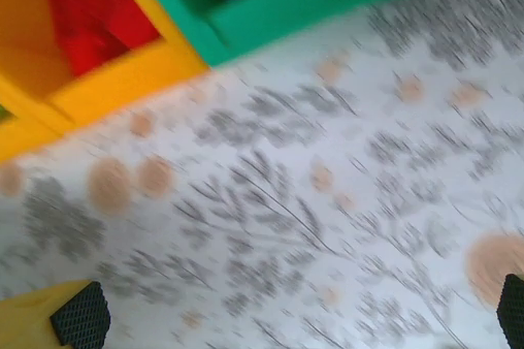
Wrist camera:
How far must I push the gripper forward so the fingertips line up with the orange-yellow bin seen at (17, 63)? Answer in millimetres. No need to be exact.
167 mm

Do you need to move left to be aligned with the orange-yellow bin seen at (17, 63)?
yes

